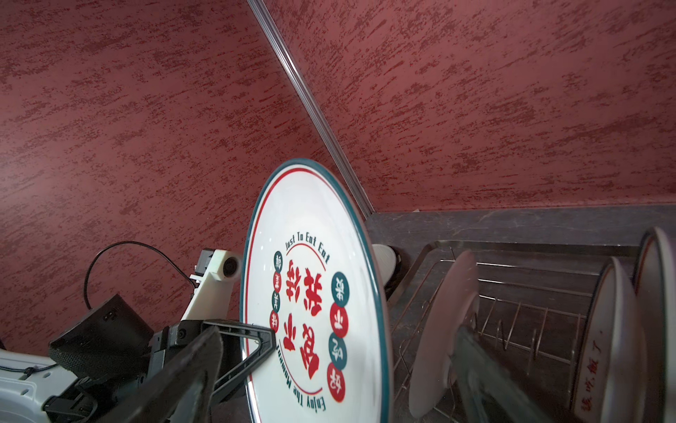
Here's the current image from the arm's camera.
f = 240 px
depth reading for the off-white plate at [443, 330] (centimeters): 21.9
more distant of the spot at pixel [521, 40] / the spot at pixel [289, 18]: spot at pixel [289, 18]
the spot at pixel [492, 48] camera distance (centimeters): 42.0
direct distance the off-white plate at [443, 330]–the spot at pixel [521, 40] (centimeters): 44.8
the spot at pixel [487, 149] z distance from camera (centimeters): 52.4
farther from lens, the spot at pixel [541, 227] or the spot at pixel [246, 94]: spot at pixel [246, 94]
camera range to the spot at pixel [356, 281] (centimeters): 11.8
